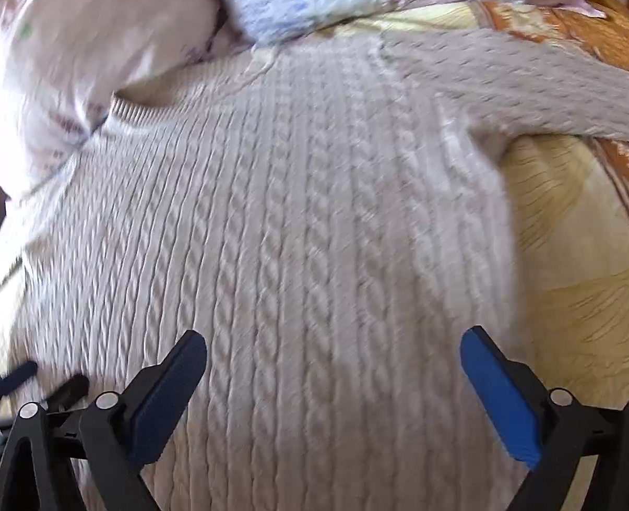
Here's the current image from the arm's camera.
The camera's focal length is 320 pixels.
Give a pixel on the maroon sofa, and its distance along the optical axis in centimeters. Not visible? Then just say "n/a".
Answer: n/a
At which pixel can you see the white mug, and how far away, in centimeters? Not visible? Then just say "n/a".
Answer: n/a
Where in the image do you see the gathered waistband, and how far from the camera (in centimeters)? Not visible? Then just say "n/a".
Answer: n/a
